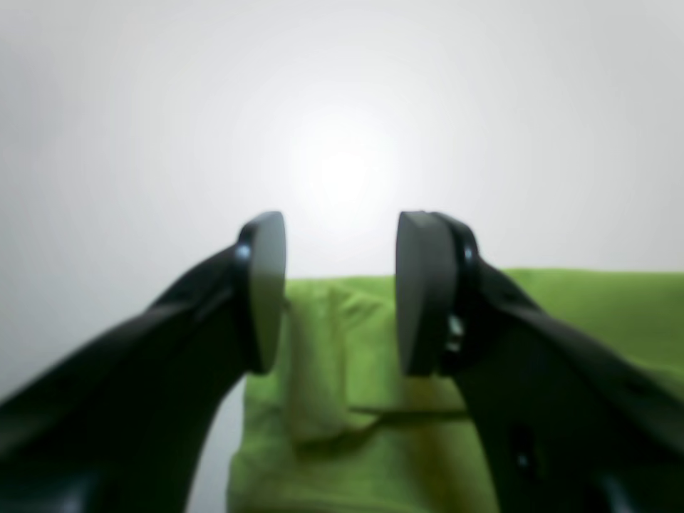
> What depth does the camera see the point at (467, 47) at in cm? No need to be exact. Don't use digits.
twenty-four centimetres
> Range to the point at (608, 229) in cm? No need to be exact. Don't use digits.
nineteen centimetres
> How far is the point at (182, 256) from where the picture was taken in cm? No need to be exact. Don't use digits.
twenty-two centimetres
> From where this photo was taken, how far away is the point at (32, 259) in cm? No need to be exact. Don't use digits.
twenty-two centimetres
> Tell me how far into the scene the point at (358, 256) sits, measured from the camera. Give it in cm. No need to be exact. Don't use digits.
twenty centimetres
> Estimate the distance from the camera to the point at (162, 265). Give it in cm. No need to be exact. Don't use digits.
twenty-one centimetres
